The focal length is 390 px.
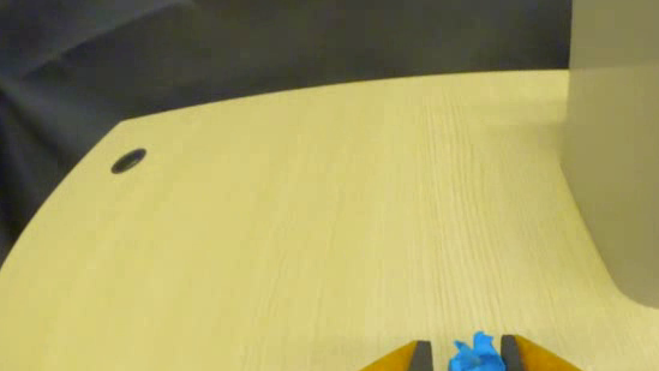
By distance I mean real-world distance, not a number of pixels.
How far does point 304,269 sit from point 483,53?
489 millimetres

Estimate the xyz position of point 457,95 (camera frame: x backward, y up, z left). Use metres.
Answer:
(-0.446, 0.129, -0.155)

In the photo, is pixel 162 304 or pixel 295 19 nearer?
pixel 162 304

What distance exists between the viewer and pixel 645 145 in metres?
0.141

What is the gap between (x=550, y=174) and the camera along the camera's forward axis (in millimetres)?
289

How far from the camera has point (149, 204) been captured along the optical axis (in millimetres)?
409

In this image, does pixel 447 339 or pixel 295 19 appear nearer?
pixel 447 339

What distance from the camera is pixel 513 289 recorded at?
0.213 m

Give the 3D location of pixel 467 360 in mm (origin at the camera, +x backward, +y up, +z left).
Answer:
(-124, -76, -47)

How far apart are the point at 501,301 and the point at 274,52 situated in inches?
22.05

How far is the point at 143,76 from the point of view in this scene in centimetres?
67.3

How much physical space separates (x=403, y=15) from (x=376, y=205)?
15.44 inches

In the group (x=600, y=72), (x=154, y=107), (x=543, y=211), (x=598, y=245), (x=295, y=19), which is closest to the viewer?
(x=600, y=72)

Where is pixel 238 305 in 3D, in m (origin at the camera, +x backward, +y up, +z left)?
(-0.266, -0.096, 0.072)

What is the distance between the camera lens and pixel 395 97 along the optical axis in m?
0.477

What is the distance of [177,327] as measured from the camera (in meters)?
0.262

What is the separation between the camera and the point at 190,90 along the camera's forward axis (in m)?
0.681

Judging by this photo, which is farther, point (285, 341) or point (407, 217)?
point (407, 217)

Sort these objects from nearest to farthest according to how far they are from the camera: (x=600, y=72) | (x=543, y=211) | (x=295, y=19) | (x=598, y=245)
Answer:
1. (x=600, y=72)
2. (x=598, y=245)
3. (x=543, y=211)
4. (x=295, y=19)

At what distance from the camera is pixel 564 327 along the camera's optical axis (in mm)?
180

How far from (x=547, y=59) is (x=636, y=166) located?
1.588 feet

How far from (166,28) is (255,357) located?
0.628 meters

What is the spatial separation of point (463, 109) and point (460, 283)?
262 mm
